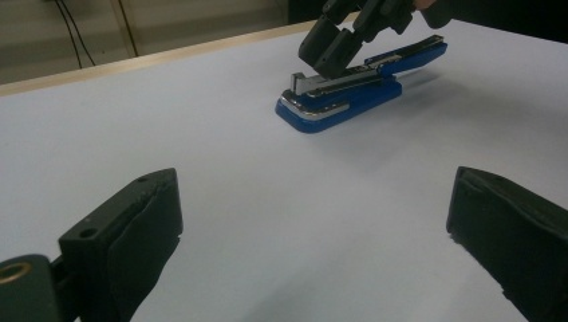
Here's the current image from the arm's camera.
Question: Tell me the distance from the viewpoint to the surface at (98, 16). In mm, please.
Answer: 1155 mm

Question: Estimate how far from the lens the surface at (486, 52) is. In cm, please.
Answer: 41.1 cm

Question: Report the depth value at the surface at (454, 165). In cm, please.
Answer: 22.4 cm

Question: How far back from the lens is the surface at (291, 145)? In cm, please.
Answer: 24.0 cm

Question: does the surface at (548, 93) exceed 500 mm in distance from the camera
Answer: Nope

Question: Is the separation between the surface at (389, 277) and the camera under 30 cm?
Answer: Yep

